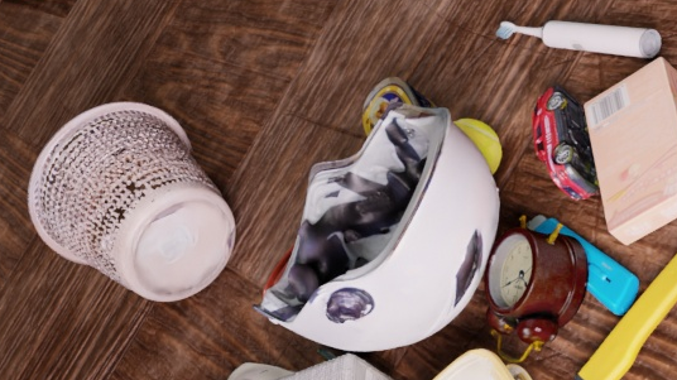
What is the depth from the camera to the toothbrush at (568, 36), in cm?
112.7
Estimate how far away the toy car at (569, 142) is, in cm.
103.8
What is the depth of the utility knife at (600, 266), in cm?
98.4
